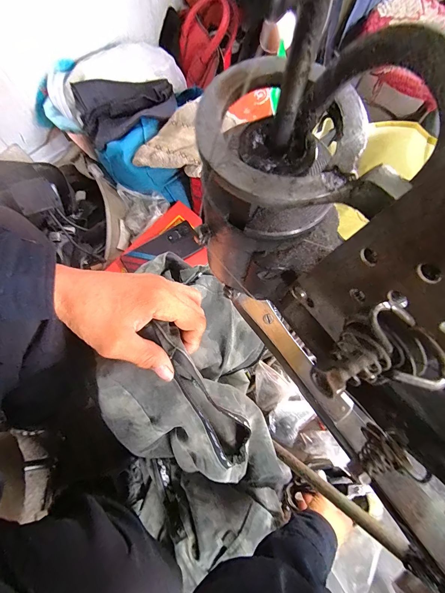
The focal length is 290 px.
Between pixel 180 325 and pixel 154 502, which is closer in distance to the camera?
pixel 180 325

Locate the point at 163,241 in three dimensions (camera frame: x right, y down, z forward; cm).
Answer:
(-12.3, -11.5, 61.4)

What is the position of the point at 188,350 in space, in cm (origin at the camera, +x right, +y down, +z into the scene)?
(-3.3, 5.3, 28.4)

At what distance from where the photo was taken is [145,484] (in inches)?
21.46

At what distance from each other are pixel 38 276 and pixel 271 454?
0.380m

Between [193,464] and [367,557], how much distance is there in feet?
1.353

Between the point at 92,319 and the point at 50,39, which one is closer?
the point at 92,319

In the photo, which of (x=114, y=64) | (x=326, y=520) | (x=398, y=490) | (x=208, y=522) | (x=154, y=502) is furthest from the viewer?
(x=114, y=64)

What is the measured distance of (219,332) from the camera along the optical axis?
0.354m

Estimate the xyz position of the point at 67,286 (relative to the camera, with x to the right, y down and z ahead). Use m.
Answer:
(-0.127, -0.008, 0.241)

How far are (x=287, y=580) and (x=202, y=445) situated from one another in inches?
7.73

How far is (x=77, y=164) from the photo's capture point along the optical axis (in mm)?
648

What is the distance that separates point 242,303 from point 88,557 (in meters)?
0.246

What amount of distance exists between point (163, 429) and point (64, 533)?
119 millimetres

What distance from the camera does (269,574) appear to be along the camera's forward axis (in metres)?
0.333

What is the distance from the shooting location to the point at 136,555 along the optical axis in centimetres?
23.9

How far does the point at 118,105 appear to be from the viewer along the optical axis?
580mm

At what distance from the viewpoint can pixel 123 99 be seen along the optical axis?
58.4 cm

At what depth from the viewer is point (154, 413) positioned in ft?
1.029

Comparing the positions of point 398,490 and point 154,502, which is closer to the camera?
point 398,490

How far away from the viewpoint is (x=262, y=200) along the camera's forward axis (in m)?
0.091

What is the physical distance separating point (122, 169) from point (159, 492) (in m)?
0.622

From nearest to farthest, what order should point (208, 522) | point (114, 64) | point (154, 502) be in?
point (208, 522)
point (154, 502)
point (114, 64)
